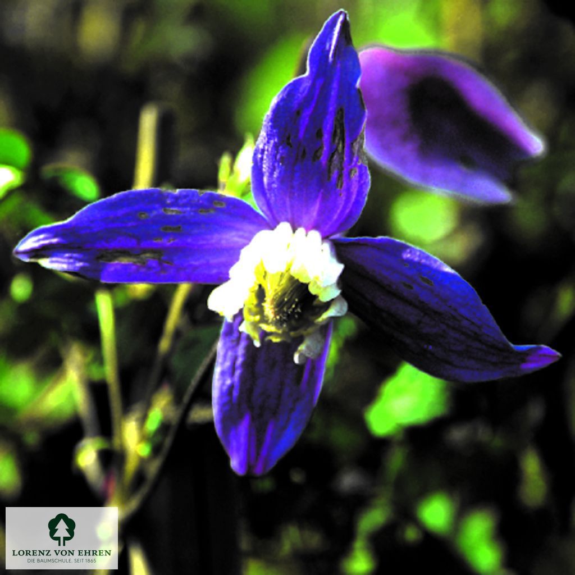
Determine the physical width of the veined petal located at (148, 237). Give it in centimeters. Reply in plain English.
The physical width of the veined petal located at (148, 237) comes out to 1.2cm.
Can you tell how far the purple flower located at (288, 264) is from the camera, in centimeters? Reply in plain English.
By my estimate, the purple flower located at (288, 264) is 14.9cm from the camera.
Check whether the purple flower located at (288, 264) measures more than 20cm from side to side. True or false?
false
